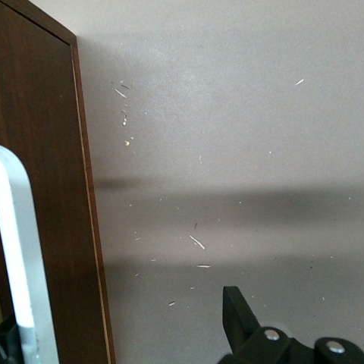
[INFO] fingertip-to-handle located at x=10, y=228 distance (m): 0.085
